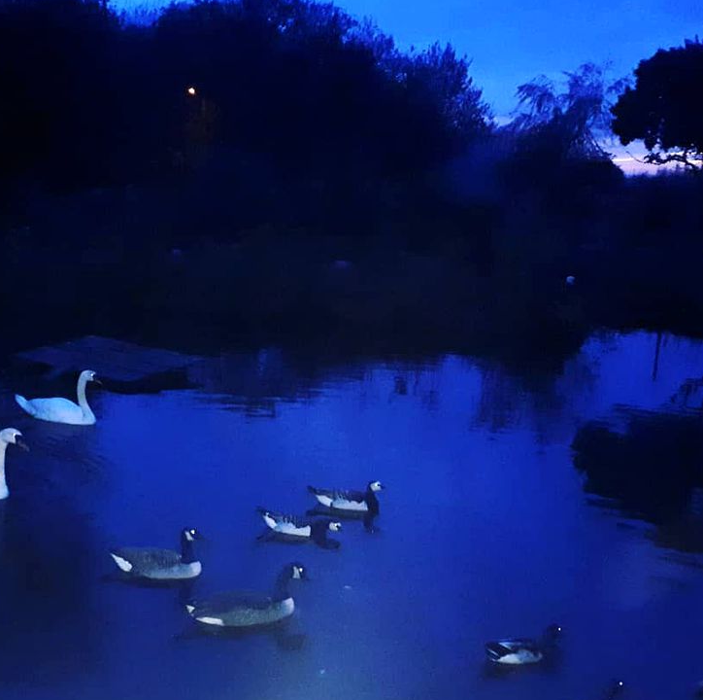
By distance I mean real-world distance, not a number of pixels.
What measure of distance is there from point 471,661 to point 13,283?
18904 millimetres

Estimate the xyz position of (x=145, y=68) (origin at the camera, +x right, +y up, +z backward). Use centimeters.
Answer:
(-631, 859, -3186)

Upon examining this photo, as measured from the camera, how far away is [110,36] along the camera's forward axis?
78.4 ft

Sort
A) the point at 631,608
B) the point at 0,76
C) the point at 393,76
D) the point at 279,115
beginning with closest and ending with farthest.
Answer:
the point at 631,608
the point at 0,76
the point at 279,115
the point at 393,76

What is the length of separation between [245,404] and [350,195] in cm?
2063

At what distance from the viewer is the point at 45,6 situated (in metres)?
21.8

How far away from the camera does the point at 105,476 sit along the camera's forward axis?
33.6ft

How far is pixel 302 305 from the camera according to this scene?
23.3 m

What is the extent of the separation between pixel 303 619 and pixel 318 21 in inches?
1477

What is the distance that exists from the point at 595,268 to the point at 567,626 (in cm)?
2679

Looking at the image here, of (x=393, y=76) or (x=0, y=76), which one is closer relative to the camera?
(x=0, y=76)

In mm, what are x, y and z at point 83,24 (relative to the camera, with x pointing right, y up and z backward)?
(-5762, 6971, -22393)

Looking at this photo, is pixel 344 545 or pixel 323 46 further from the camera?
pixel 323 46

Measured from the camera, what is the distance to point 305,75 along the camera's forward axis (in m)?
34.8

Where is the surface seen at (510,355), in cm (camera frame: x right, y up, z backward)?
(287, -10, -1877)

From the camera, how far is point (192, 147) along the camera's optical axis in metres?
34.9

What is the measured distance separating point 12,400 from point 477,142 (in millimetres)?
28373

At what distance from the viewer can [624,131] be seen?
37745 mm

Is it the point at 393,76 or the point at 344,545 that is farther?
the point at 393,76

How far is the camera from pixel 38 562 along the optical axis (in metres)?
8.04

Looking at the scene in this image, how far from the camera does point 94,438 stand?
1157cm

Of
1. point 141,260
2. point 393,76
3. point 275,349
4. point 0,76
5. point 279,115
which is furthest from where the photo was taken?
point 393,76

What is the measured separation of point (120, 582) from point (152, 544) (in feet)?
2.42
